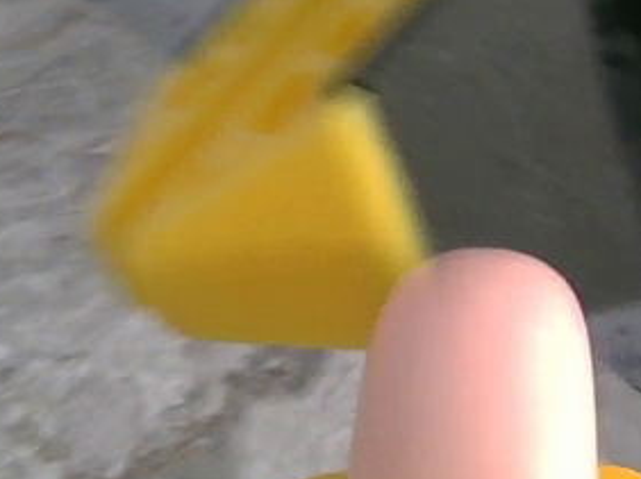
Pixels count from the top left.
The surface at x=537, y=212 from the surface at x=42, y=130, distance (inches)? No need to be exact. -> 20 in
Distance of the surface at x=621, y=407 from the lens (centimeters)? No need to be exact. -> 63 cm
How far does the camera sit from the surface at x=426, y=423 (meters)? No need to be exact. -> 0.07 m
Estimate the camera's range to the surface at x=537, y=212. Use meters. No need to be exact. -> 0.11 m
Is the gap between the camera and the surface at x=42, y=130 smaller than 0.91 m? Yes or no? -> Yes
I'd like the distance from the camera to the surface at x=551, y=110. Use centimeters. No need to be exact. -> 11 cm
